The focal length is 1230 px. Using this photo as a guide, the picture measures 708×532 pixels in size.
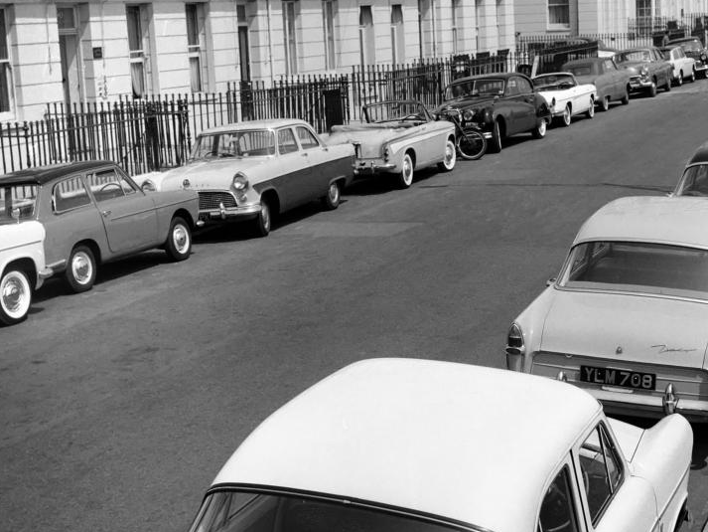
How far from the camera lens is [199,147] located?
62.8ft

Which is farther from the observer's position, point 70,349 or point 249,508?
point 70,349

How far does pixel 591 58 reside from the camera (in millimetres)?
37776

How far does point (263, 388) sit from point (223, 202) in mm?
7787

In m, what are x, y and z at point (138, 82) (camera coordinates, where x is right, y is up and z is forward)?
(-5.06, 4.32, 29.35)

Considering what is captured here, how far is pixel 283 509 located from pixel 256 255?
1227cm

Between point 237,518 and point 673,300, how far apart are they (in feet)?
16.1

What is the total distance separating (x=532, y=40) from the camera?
60938 millimetres

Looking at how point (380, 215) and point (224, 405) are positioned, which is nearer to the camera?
point (224, 405)

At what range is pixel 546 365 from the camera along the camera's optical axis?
851cm

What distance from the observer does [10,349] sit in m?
12.3

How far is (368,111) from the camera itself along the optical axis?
81.0ft

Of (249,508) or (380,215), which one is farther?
(380,215)

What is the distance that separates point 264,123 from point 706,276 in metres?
11.0

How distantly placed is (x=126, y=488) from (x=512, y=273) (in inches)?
278

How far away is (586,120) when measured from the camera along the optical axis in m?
34.3

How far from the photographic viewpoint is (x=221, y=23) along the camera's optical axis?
32.3 m

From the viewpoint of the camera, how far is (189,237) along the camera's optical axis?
16.8m

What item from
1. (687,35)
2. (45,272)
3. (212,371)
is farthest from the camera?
(687,35)

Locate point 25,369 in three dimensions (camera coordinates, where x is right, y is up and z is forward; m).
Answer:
(-3.01, -0.95, 11.46)

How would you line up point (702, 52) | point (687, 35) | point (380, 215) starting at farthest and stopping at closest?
point (687, 35), point (702, 52), point (380, 215)

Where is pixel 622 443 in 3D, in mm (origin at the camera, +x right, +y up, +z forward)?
(1369, -908, 6209)

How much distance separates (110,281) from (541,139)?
1636 centimetres
